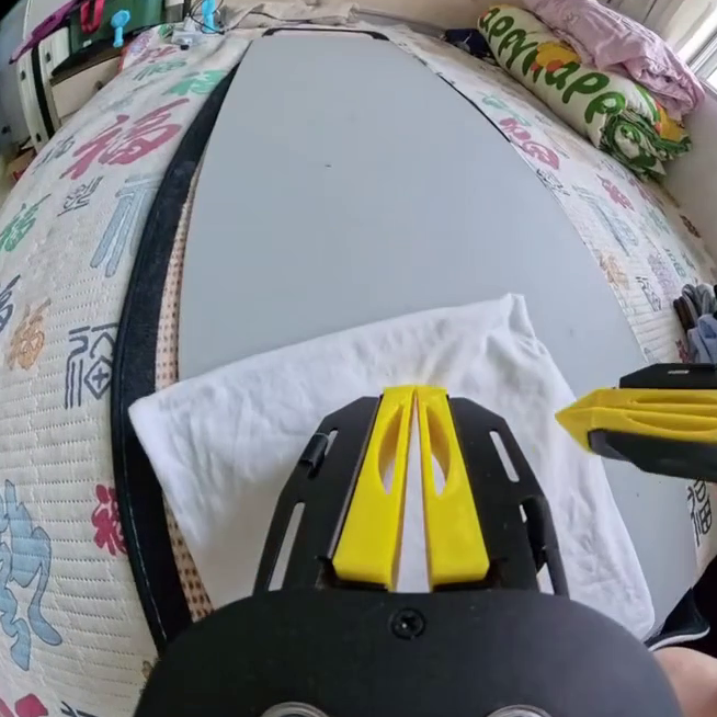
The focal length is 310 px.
Pixel (666, 334) appears at a camera distance of 473 millimeters.
Relative to the camera, pixel (325, 320) sits at a depth of 326 millimeters.
Pixel (401, 219) is at a depth of 413 millimeters.
In this photo, of pixel (613, 343) and pixel (235, 408), the more distant one is pixel (613, 343).
Pixel (283, 396) is at a depth of 256 millimeters.
Pixel (235, 408) and pixel (666, 334) are 834 millimeters apart.
distance from pixel (401, 219) to pixel (325, 320) is roughly 202 millimeters
Pixel (139, 431) appears at a camera distance of 221 millimeters.
